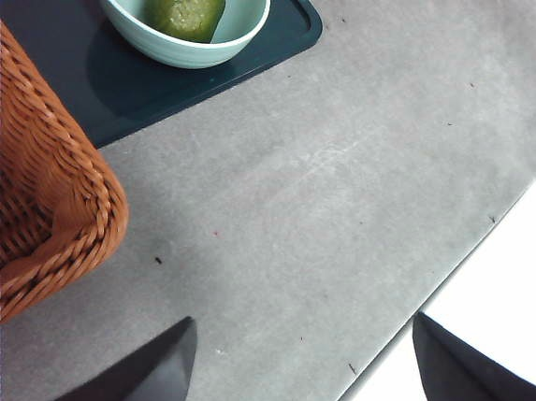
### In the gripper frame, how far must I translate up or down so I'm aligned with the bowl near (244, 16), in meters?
Up by 0.107 m

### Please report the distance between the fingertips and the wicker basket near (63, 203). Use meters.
Around 0.187 m

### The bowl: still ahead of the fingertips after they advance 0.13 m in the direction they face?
Yes

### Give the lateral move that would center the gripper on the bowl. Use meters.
Left by 0.049 m

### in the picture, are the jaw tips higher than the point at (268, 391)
Yes

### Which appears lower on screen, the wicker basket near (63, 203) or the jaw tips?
The jaw tips

